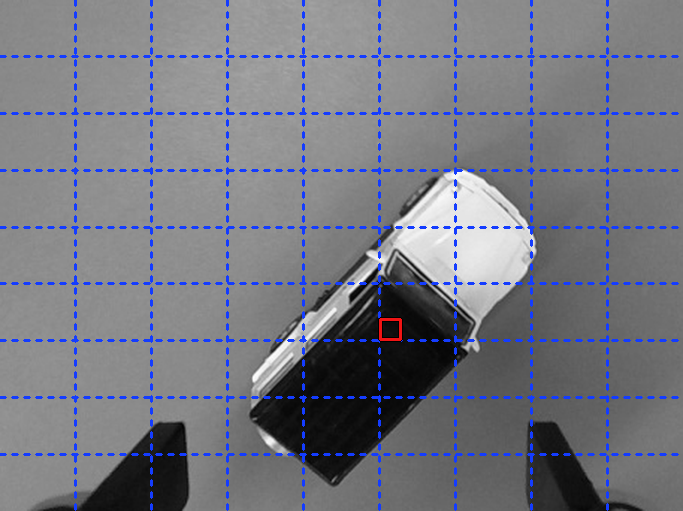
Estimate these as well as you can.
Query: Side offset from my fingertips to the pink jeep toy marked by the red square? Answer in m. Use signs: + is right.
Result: 0.009
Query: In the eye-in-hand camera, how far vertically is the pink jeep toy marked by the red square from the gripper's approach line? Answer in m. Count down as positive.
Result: -0.020
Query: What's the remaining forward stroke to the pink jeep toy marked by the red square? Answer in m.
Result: 0.038
